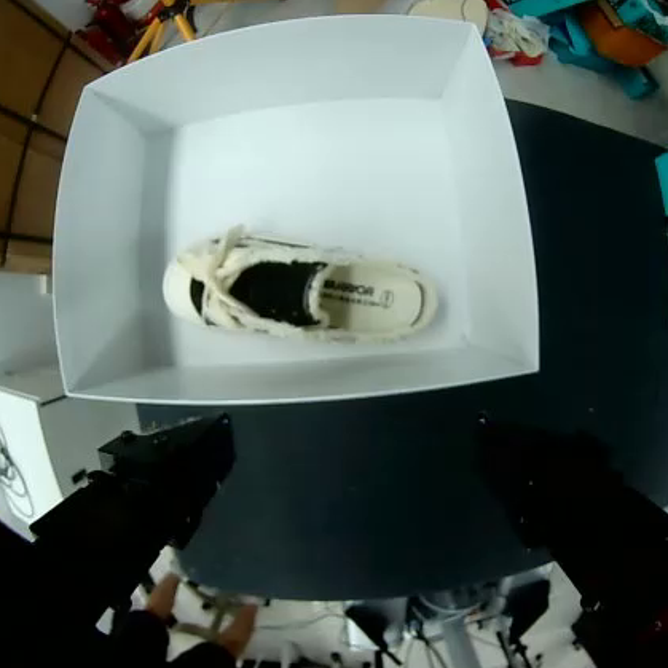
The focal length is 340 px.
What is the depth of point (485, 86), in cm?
22.1
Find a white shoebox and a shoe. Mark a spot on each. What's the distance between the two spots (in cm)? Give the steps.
White shoebox: at (354, 133), depth ≈ 34.0 cm
Shoe: at (238, 281), depth ≈ 28.1 cm
Difference across the image ≈ 19.7 cm
Depth difference = 34.0 - 28.1 = 5.9 cm
Total distance = sqrt(difference across the image^2 + depth difference^2) = sqrt(19.7^2 + 5.9^2) = 20.6 cm
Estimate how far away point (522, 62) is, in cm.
108.2
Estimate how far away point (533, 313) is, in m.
0.205
